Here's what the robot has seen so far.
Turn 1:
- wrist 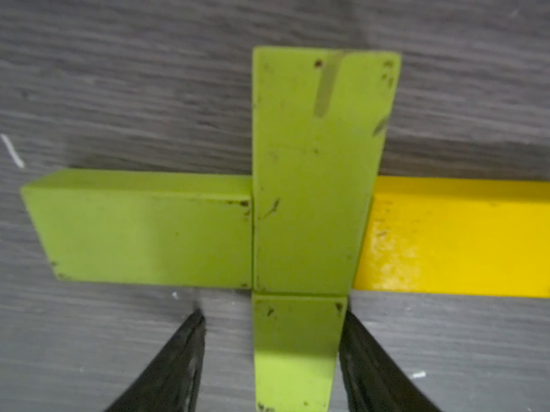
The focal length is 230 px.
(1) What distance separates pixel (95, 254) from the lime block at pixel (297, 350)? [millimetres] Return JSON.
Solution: {"estimate_mm": 68}
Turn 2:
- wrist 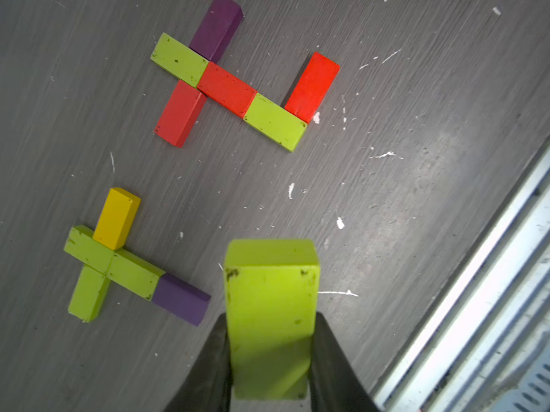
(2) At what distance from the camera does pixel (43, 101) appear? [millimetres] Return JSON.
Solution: {"estimate_mm": 268}
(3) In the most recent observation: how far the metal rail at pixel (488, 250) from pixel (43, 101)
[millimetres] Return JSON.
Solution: {"estimate_mm": 514}
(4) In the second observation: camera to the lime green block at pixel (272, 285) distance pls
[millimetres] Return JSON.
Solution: {"estimate_mm": 74}
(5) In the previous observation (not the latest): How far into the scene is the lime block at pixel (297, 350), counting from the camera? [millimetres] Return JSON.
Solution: {"estimate_mm": 79}
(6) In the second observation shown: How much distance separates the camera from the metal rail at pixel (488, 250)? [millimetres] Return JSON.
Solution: {"estimate_mm": 228}
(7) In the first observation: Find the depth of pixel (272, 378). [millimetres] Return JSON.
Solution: {"estimate_mm": 86}
